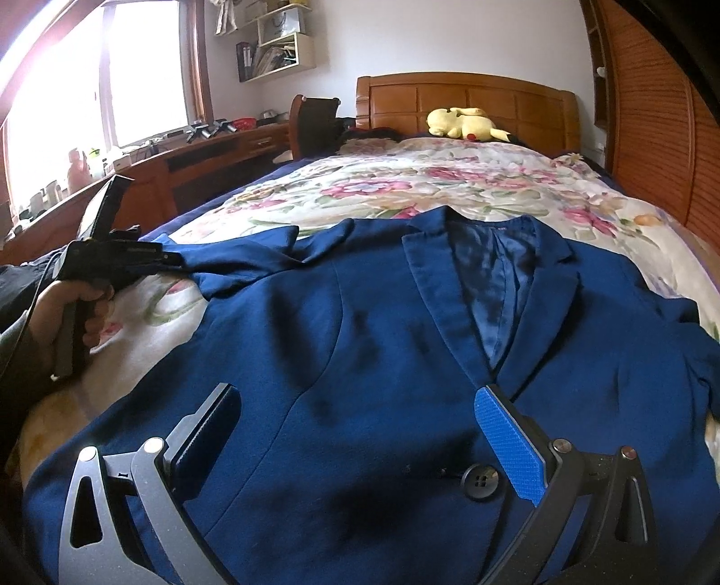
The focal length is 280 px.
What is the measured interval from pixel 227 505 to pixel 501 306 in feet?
0.723

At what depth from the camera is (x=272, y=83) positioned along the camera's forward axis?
155.6 cm

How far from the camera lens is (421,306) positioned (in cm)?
20.9

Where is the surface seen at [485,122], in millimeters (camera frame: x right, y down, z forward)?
(668, -961, 1111)

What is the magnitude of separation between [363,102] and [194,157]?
1.092 metres

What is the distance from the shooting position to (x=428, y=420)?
0.428ft

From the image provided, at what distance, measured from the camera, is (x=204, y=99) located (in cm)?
121.6

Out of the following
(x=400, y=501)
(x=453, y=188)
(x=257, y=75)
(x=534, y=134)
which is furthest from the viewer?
(x=257, y=75)

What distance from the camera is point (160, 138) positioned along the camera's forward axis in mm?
1052

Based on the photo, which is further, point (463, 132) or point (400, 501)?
point (463, 132)

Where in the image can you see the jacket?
[360,369]

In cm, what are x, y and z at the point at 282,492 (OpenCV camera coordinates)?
(-3.4, 8.6, 10.4)

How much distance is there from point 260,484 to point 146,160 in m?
1.228

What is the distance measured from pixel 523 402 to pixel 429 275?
0.133 meters

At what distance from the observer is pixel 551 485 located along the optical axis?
4.6 centimetres

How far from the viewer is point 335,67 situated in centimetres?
138.2

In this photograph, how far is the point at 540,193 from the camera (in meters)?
0.510

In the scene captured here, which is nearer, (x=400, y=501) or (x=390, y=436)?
(x=400, y=501)
